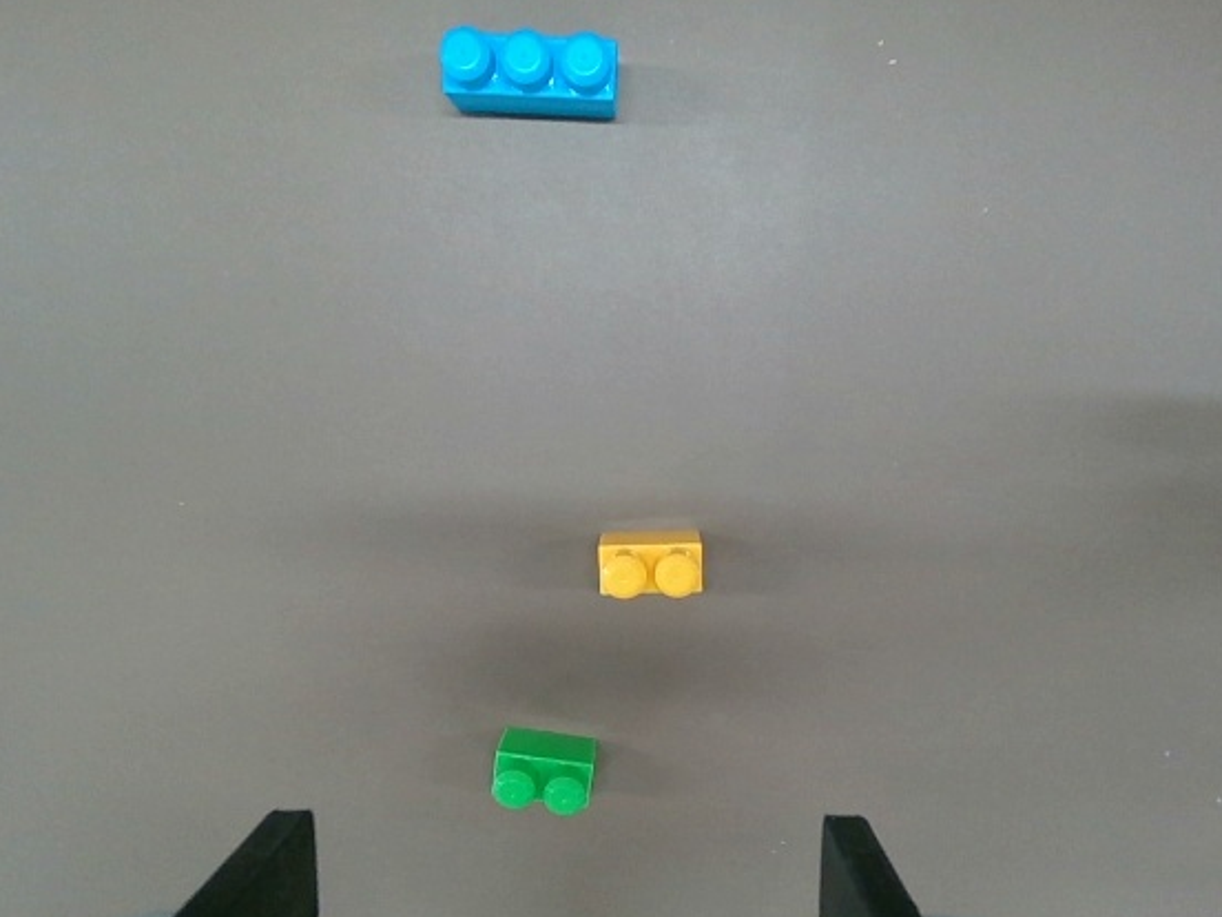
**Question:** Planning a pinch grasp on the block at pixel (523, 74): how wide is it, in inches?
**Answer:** 1.8

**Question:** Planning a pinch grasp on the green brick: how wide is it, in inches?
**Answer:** 1.6

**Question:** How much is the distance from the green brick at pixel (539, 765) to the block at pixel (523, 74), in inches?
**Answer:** 15.7

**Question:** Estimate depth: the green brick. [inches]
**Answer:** 21.0

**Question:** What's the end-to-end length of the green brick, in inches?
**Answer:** 2.4

